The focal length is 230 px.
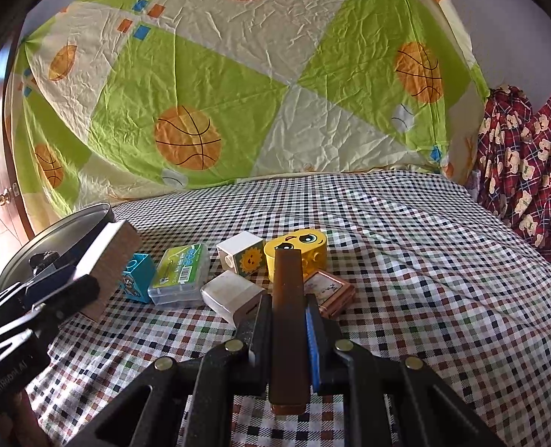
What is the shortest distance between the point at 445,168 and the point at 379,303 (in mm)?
477

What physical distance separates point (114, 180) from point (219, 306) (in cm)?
55.9

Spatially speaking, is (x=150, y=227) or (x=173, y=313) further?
(x=150, y=227)

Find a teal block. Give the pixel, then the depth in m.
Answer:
(138, 275), 0.186 m

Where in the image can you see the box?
(107, 260)

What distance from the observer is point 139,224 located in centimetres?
39.5

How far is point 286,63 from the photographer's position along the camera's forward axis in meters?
0.393

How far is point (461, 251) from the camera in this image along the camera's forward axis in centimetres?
21.0

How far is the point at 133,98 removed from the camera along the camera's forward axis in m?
0.401

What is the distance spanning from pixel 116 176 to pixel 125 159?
66 mm

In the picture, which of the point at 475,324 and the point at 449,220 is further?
the point at 449,220

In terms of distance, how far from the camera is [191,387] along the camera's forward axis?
60 millimetres

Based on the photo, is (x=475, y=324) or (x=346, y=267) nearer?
(x=475, y=324)

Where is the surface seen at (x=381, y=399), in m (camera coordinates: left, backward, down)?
(-0.029, -0.045, 0.048)

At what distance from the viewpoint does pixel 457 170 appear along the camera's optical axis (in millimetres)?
454

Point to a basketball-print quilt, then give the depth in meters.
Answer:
(246, 96), 0.424 meters

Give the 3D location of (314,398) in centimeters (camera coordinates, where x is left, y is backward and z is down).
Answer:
(-2.2, -10.7, 10.3)

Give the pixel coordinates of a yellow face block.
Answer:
(298, 249)

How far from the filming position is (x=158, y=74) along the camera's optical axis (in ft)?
1.258

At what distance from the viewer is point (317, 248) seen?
0.203m

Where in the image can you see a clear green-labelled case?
[179,275]

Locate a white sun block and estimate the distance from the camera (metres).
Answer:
[242,256], 0.214 metres

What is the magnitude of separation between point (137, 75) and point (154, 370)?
577mm
